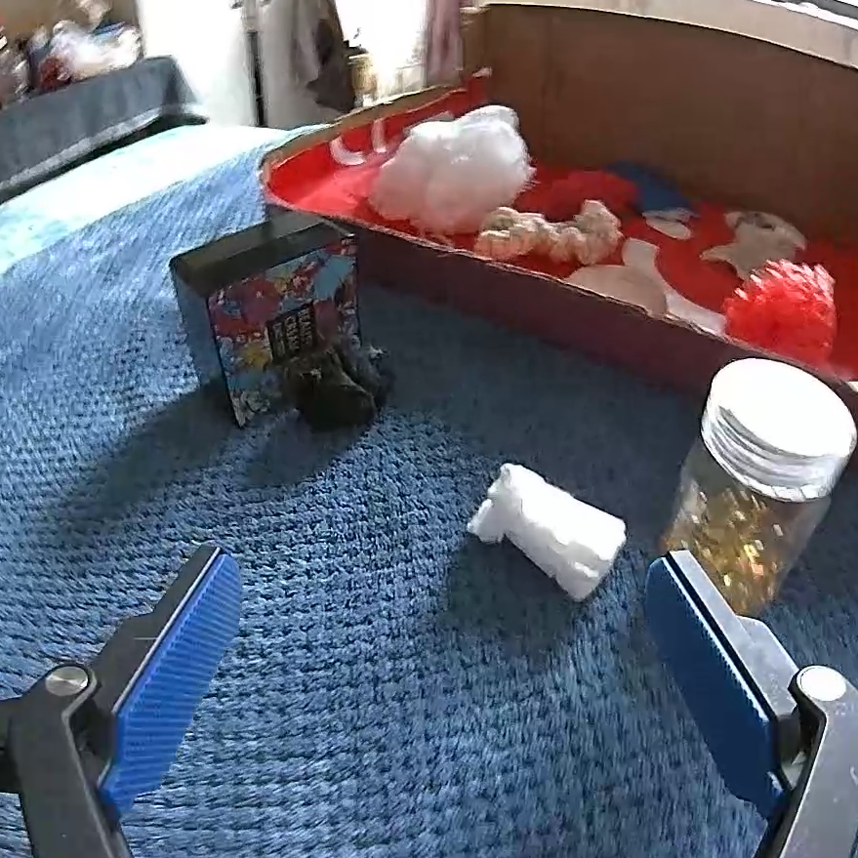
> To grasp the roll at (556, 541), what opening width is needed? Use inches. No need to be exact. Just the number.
1
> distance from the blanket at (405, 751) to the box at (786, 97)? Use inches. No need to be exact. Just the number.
18
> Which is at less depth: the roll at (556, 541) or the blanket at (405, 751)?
blanket
